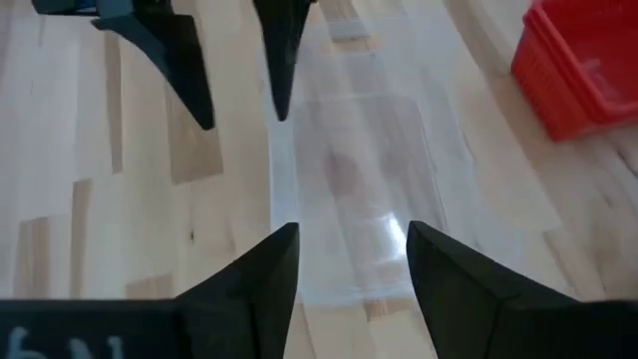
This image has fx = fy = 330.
> Is the gripper more to the left than the red basket @ (574, 65) is?
a: Yes
b: No
a
> What forward advance puts the fingertips level with the red basket @ (574, 65)?
a: 38 mm
b: 307 mm
c: 154 mm
d: 77 mm
c
